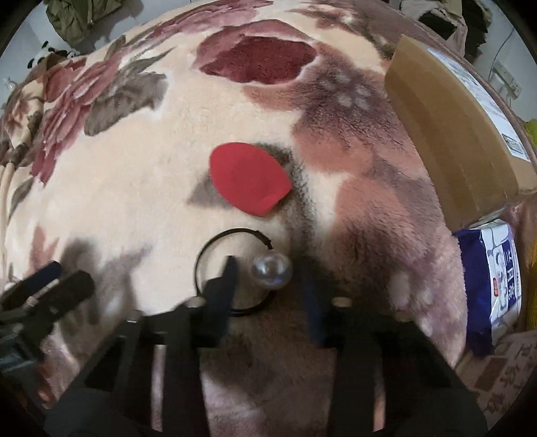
Is the silver bead near (271,270) more likely than the red sponge to fit entirely within the robot hand? Answer: yes
Which item needs only a narrow doorway for the arm to carry it through, the silver bead near (271,270) or the red sponge? Answer: the silver bead
